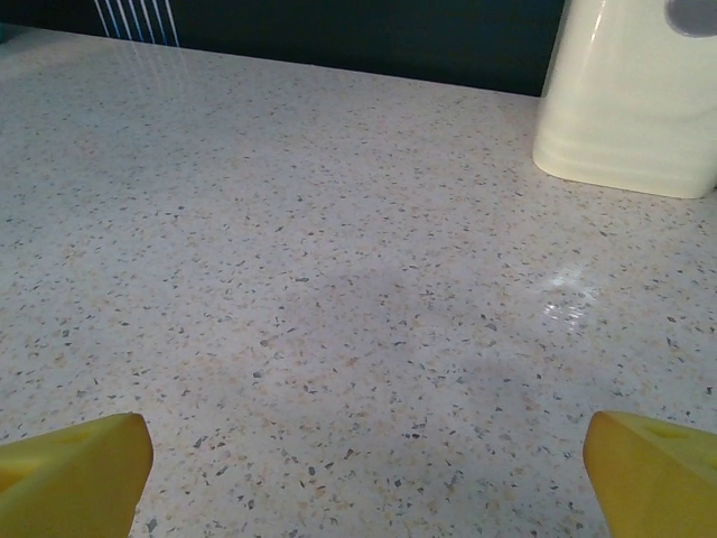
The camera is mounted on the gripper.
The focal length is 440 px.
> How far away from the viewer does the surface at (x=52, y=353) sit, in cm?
~20.6 centimeters
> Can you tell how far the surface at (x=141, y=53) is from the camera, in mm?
~493 millimeters
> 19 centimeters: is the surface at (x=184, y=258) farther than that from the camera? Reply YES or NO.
YES
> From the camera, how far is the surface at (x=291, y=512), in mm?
~157 millimeters
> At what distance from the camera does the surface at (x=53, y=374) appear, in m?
~0.198 meters
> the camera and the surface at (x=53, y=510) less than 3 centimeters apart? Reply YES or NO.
NO
